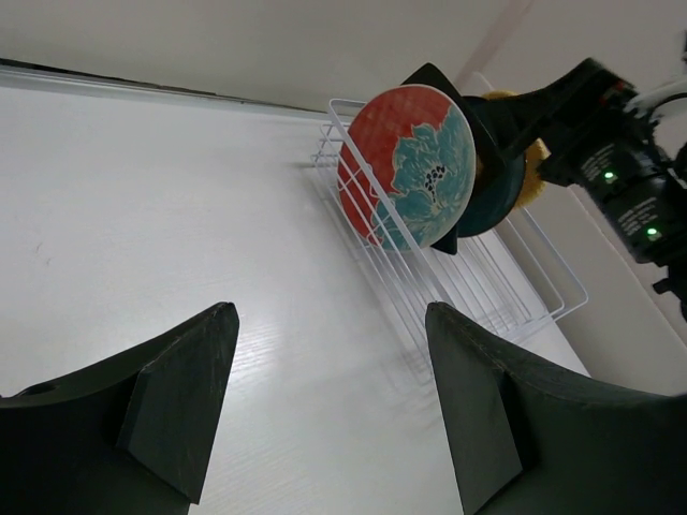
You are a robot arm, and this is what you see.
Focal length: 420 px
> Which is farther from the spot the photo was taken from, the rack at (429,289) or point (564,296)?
Point (564,296)
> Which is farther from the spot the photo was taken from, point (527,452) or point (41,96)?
Point (41,96)
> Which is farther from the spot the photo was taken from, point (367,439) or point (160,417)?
Point (367,439)
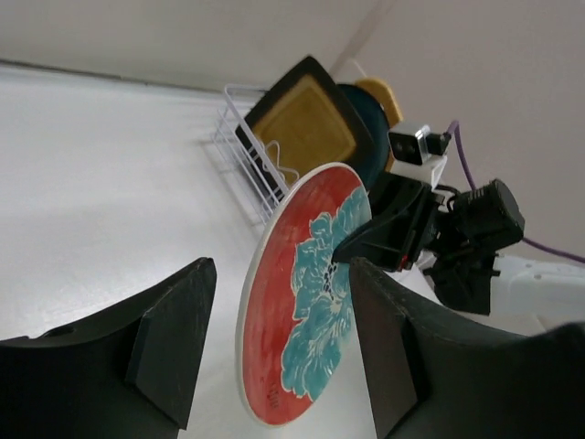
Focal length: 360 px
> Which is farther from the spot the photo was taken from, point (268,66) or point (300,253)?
Point (268,66)
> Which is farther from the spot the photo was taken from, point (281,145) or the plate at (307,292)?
Point (281,145)
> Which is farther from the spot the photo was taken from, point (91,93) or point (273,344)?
Point (91,93)
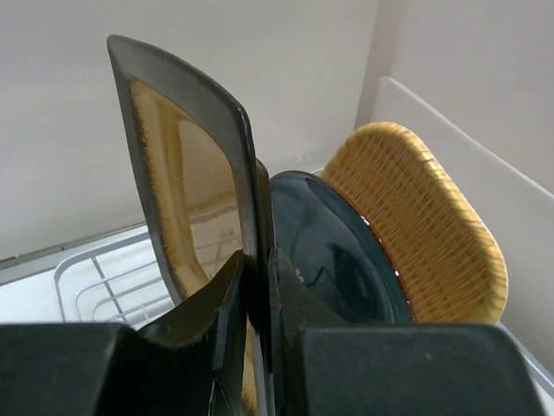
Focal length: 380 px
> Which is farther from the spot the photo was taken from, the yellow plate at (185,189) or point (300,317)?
The yellow plate at (185,189)
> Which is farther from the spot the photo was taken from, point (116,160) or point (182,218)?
Point (116,160)
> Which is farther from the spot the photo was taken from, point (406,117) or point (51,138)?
Point (406,117)
